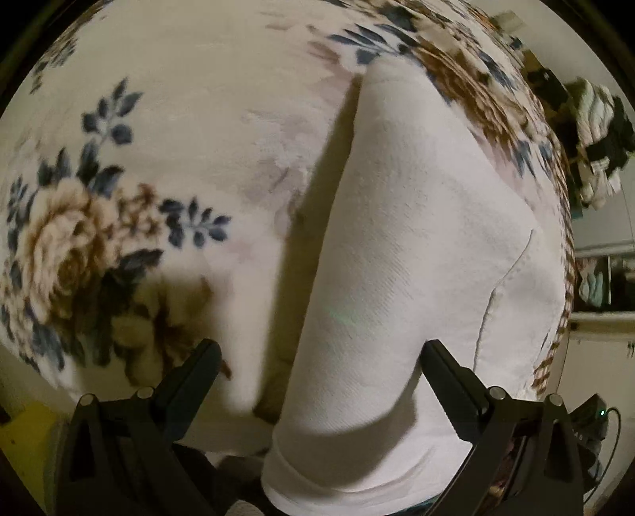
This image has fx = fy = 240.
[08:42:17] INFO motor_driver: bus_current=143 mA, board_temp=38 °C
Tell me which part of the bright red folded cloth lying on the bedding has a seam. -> The folded cloth is white, not red, and a seam is visible on its right-hand side.
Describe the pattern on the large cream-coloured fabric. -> It has a printed pattern of large flowers in beige and brown with dark blue leaves.
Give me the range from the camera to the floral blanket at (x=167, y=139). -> 94 mm
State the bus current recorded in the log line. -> 143 mA
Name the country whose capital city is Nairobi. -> Kenya
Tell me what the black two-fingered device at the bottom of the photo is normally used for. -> It is normally used for gripping and picking up objects.
